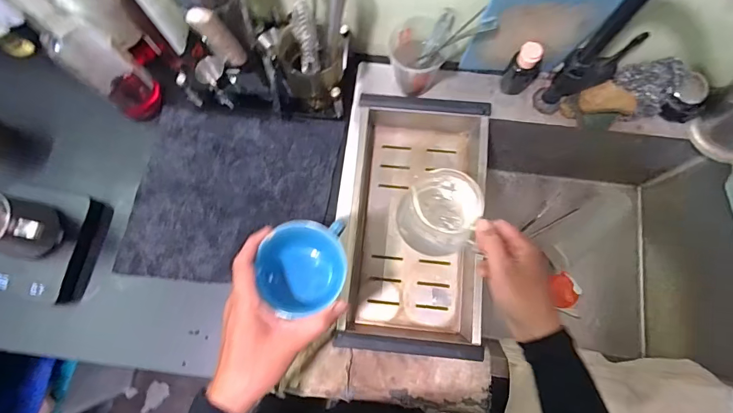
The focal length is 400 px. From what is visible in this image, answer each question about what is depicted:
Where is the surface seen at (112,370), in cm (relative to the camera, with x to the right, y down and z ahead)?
(-81.5, 52.6, 128.0)

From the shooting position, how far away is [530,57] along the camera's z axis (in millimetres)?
543

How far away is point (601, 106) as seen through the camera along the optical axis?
22.42 inches

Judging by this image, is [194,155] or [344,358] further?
[194,155]

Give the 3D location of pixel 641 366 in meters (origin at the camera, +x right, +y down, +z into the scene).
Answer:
(0.374, 0.218, 0.543)

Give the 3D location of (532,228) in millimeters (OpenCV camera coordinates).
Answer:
(320, 43, 770)

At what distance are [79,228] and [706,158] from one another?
0.960m

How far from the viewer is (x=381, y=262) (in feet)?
2.051

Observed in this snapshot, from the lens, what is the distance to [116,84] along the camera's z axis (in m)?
0.620

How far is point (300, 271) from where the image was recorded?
0.445m

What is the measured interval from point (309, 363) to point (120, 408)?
1.223 m

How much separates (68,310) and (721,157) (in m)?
0.987

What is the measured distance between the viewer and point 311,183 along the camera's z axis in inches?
24.02

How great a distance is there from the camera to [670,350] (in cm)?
66.6

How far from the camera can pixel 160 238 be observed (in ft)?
1.945

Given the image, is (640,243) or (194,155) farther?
(640,243)

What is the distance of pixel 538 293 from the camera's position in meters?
0.396

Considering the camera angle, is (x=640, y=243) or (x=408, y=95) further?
(x=640, y=243)

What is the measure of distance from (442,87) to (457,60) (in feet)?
0.156

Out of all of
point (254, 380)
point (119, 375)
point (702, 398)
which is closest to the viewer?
point (254, 380)

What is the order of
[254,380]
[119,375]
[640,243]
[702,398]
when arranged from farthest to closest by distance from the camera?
1. [119,375]
2. [640,243]
3. [702,398]
4. [254,380]

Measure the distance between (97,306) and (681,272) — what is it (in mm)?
926

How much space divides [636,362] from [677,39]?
0.448 meters
